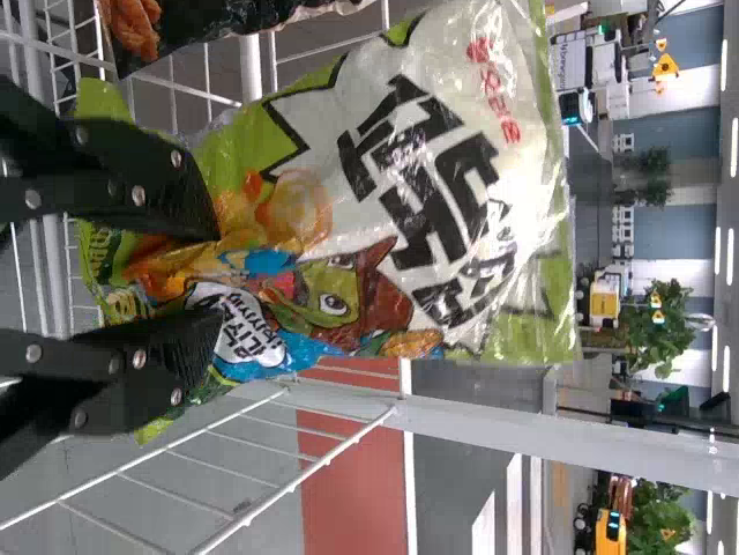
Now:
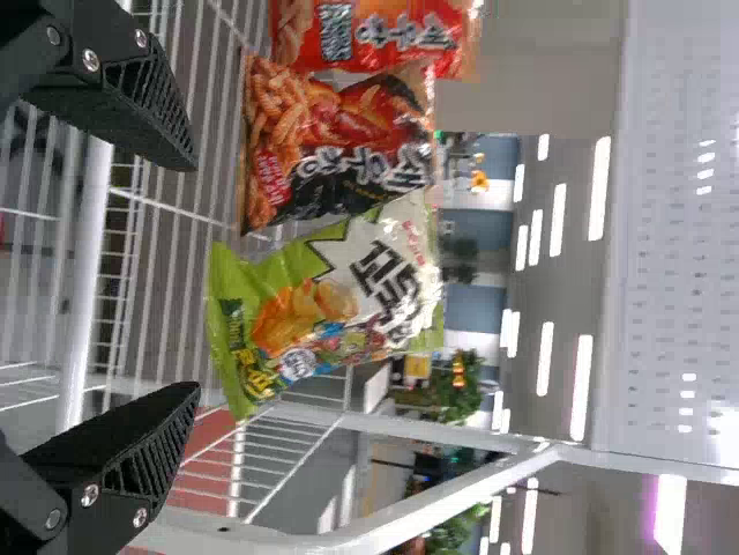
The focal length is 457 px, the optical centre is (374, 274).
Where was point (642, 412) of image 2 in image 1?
out of view
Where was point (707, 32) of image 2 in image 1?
out of view
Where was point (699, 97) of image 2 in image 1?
out of view
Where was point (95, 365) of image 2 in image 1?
hidden
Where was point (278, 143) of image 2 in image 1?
out of view
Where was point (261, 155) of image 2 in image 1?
out of view
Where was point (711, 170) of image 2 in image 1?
out of view
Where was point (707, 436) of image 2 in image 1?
out of view
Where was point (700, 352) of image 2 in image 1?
out of view
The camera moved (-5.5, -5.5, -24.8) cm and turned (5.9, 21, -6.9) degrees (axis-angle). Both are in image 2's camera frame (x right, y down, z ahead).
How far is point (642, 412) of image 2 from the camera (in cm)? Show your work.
Same point in image 1: out of view, so can't triangulate
Depth ≈ 42.6 cm
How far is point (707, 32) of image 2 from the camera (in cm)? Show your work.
Same point in image 1: out of view, so can't triangulate
Depth ≈ 44.2 cm
